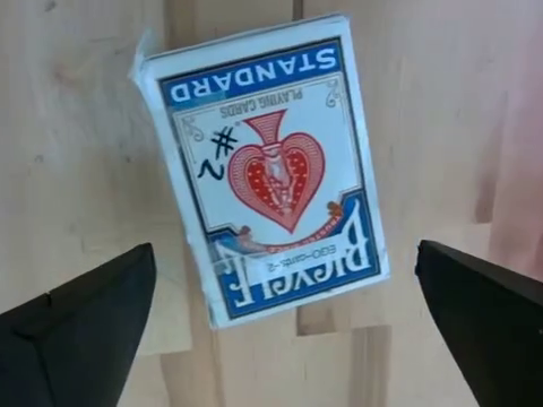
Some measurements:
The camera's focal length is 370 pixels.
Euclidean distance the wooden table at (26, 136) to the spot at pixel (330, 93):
10 centimetres
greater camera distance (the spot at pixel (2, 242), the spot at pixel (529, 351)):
the spot at pixel (2, 242)
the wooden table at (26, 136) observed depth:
12 centimetres
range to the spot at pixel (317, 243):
13 centimetres
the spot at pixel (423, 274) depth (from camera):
11 centimetres
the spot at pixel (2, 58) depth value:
12 centimetres
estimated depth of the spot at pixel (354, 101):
12 centimetres
